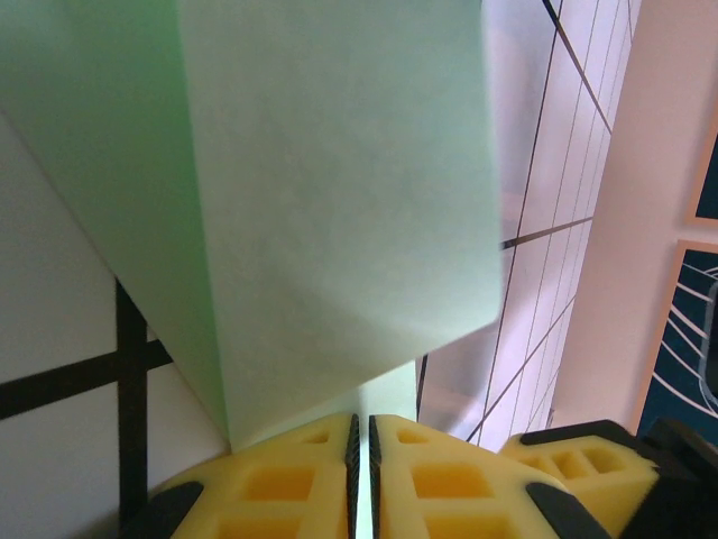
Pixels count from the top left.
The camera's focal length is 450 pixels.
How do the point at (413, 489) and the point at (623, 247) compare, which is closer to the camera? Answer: The point at (413, 489).
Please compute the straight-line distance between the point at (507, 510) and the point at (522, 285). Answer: 21.5 cm.
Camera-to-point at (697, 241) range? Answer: 55.2 cm.
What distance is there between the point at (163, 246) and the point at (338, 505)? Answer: 4.2 cm.
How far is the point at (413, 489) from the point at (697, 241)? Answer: 64.7 cm.
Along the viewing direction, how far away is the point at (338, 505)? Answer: 6.0 cm.
